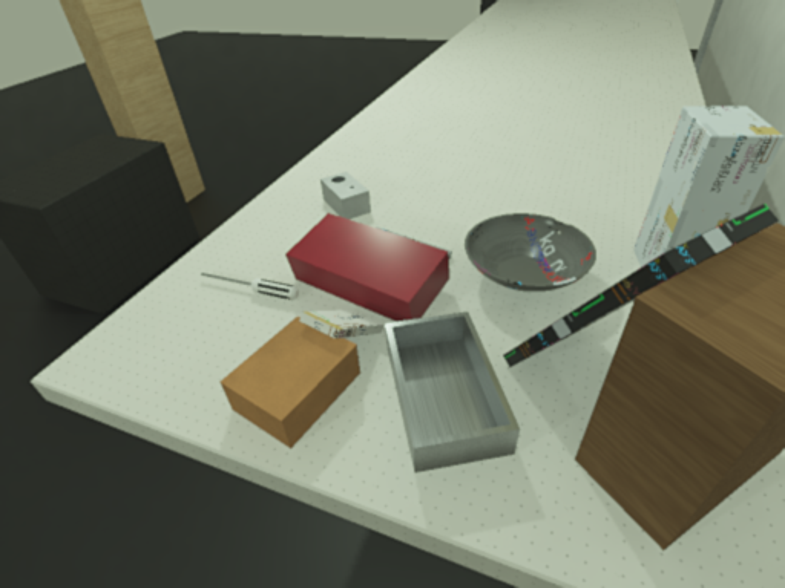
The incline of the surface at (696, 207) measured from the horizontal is 90 deg.
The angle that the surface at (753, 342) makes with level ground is 0 deg.
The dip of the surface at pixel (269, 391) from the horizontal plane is 0 deg.
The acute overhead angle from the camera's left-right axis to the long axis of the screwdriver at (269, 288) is 20 deg.
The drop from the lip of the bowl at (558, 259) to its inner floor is 3.2 cm.
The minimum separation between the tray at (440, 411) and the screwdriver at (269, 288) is 11.7 cm.
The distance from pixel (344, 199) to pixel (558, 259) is 26.3 cm.
